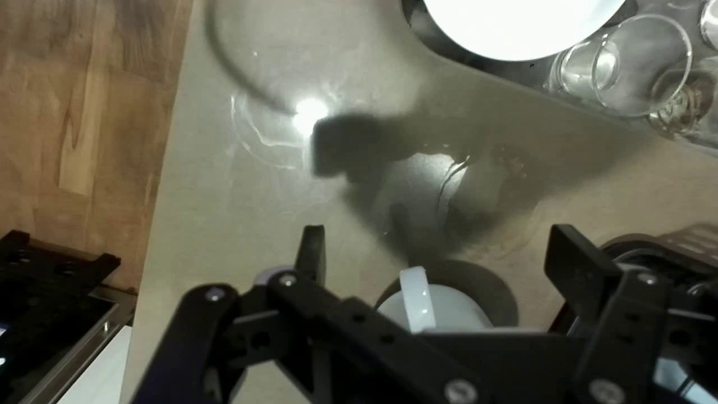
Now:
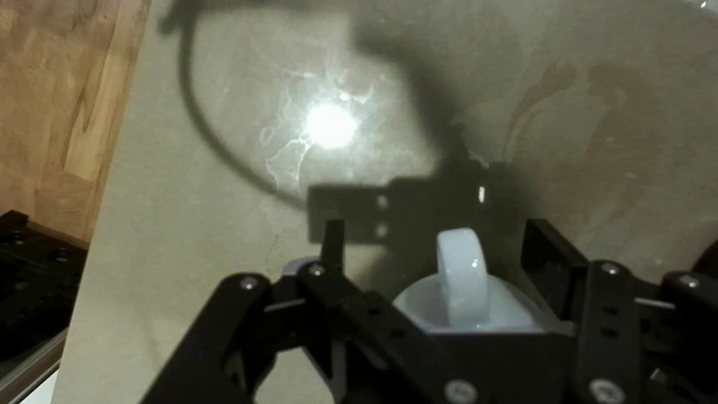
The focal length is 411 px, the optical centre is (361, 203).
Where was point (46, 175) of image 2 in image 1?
[42, 194]
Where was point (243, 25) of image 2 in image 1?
[240, 136]
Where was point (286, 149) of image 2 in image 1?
[280, 218]
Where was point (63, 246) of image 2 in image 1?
[69, 259]
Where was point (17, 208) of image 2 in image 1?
[18, 227]
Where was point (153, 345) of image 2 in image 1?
hidden
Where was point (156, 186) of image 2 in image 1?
[185, 251]
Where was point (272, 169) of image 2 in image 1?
[271, 233]
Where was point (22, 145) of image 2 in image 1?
[14, 167]
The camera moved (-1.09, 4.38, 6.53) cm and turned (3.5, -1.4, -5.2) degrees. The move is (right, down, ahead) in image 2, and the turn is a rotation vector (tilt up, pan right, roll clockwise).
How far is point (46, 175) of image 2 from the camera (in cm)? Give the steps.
In image 1: (42, 194)
Lens distortion: small
Without the rotation = (42, 194) rotated by (-3.5, 1.4, 5.2) degrees = (59, 191)
Parallax in y = 191 - 175 = 16 px
Pixels from centre = 191 - 203 = -12 px
Depth = (focal length × move down - pixels from centre × move ahead) / parallax = (411 × 4.38 - (-12) × 6.53) / 16 = (1800.18 - (-78.36)) / 16 = 1878.54 / 16 = 117.4 cm
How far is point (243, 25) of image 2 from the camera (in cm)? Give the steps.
In image 1: (240, 136)
Lens distortion: small
Without the rotation = (240, 136) rotated by (-3.5, 1.4, 5.2) degrees = (257, 152)
Parallax in y = 152 - 25 = 127 px
Pixels from centre = 152 - 203 = -51 px
Depth = (focal length × move down - pixels from centre × move ahead) / parallax = (411 × 4.38 - (-51) × 6.53) / 127 = (1800.18 - (-333.03)) / 127 = 2133.21 / 127 = 16.8 cm
